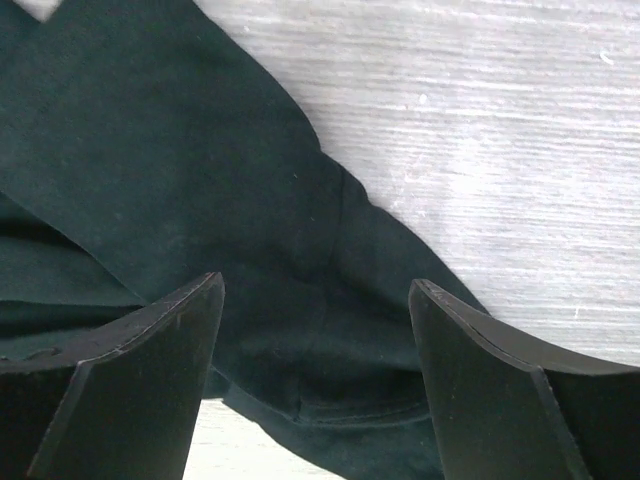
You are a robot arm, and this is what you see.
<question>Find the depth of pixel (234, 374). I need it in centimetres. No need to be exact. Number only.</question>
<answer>20</answer>
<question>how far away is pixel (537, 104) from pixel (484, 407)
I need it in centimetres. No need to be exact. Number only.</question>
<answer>18</answer>
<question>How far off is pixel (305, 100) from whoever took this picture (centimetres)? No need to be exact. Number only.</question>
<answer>19</answer>
